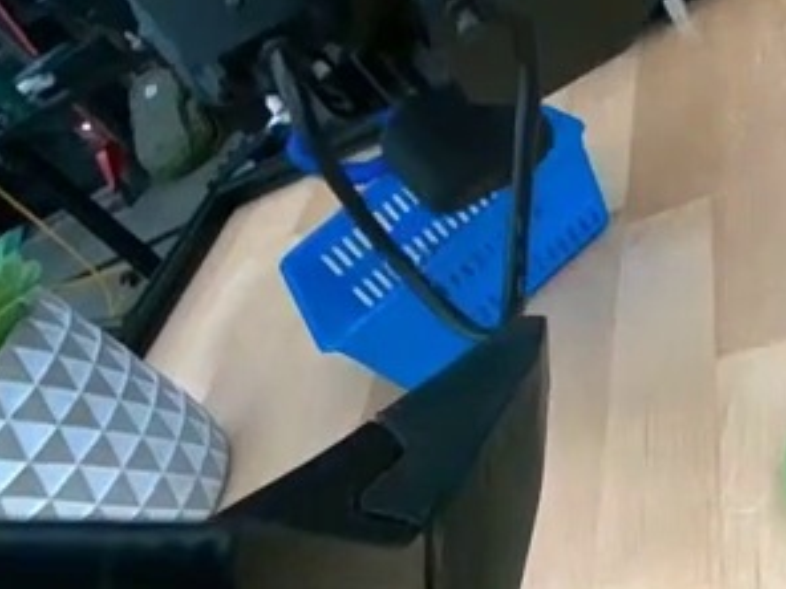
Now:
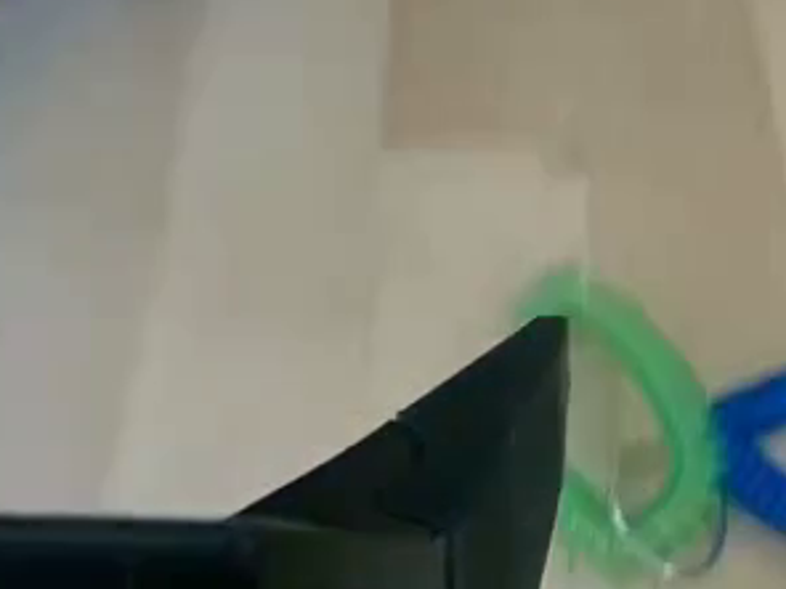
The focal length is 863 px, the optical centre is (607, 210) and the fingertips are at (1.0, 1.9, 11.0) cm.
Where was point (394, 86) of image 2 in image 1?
[718, 319]
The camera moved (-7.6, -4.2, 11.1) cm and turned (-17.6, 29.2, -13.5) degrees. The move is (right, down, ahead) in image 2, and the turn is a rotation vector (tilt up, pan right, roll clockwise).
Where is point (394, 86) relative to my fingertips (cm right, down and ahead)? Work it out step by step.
Match in image 1: (718, 319)
Lens distortion: small
Corrected for the turn = (718, 319) rotated by (17.6, -29.2, 13.5) degrees = (262, 15)
Parallax in x = 262 - 394 = -132 px
Pixels from centre = 262 - 607 = -345 px
Depth = (focal length * move right - pixels from centre * move ahead) / parallax = (863 * (-7.6) - (-345) * 11.1) / (-132) = (-6558.8 - (-3829.5)) / (-132) = -2729.3 / (-132) = 20.7 cm
Right of the camera = (x - centre x) * depth / focal length = (394 - 607) * 20.7 / 863 = -5.1 cm
Down from the camera = (y - centre y) * depth / focal length = (86 - 210) * 20.7 / 863 = -3.0 cm
Offset = (right, down, depth) - fingertips = (-5.1, -3.0, 20.7) - (1.0, 1.9, 11.0) = (-6.1, -4.9, 9.7) cm
If I closed now, would that point be between the fingertips? no
